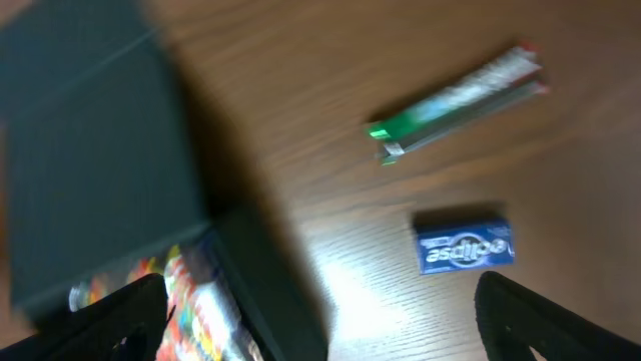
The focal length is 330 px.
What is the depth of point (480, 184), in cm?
27.8
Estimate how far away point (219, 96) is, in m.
0.29
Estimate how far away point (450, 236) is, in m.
0.27
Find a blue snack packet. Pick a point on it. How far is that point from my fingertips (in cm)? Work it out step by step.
Where the fingertips would meet: at (316, 298), depth: about 9.5 cm
Blue snack packet: at (473, 246), depth: about 26.8 cm
Ahead = object depth - fingertip depth = 26.8 - 9.5 = 17.3 cm
Right of the fingertips: about 12.9 cm
Down from the fingertips: about 2.1 cm
Total distance = sqrt(ahead^2 + right^2 + down^2) = sqrt(17.3^2 + 12.9^2 + 2.1^2) = 21.7 cm
